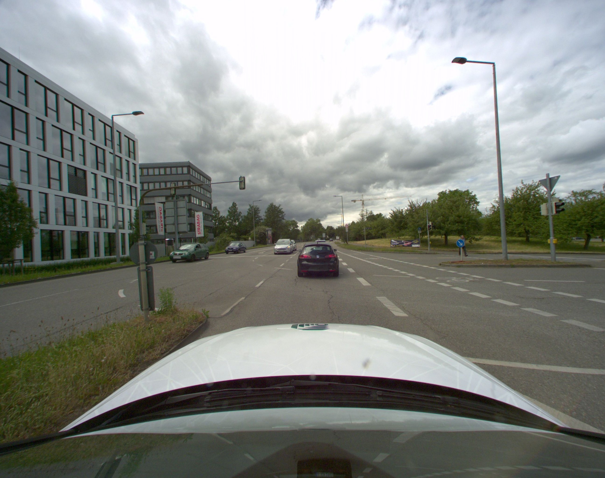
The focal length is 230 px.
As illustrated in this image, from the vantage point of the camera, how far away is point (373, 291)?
6.69 m

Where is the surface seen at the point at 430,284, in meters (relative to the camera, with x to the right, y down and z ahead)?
(4.04, 1.51, 7.40)

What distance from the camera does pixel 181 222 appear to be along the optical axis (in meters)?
22.5

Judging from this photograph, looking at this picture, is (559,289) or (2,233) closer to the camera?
(559,289)

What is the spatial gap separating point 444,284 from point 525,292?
1.88 m

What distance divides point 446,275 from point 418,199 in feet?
97.7

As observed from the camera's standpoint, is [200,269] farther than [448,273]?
Yes

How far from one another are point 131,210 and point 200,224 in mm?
9305

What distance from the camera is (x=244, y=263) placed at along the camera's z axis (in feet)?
53.4

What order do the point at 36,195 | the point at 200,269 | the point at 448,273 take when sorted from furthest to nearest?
the point at 36,195, the point at 200,269, the point at 448,273

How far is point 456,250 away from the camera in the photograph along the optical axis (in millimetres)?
25062

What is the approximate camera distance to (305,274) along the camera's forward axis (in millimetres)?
8635

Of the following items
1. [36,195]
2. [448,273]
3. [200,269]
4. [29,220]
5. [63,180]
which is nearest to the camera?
[448,273]

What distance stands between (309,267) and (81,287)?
8.55 metres

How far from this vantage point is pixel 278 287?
754cm

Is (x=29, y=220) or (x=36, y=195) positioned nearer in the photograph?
(x=29, y=220)

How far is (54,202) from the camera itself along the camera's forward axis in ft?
73.9

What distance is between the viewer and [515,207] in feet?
104

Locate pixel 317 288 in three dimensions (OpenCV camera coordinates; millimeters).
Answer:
(354, 1645, 7418)

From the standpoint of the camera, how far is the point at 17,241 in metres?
14.7

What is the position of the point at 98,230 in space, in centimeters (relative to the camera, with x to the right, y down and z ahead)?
(-2520, -90, 2735)

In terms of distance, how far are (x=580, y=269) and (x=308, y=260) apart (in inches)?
450

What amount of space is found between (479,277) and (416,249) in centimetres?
1977
